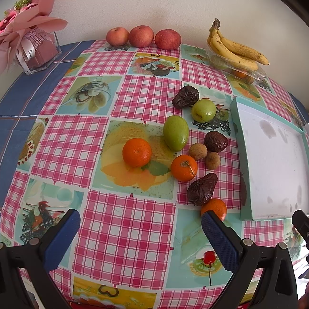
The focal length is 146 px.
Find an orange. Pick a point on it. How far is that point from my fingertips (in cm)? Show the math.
Where the fingertips would meet: at (139, 205), depth ≈ 13.1 cm
Orange: at (137, 152), depth ≈ 18.2 cm
Ahead = object depth - fingertip depth = 18.2 - 13.1 = 5.1 cm
Right of the fingertips ≈ -0.3 cm
Down from the fingertips ≈ -5.4 cm
Straight-line distance = sqrt(ahead^2 + right^2 + down^2) = sqrt(5.1^2 + (-0.3)^2 + (-5.4)^2) = 7.4 cm
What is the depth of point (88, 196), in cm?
19.3
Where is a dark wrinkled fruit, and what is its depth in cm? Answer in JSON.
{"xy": [201, 189], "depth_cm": 16.7}
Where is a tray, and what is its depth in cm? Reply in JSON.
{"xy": [245, 171], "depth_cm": 17.9}
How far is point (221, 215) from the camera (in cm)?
15.6
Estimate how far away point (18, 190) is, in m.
0.191
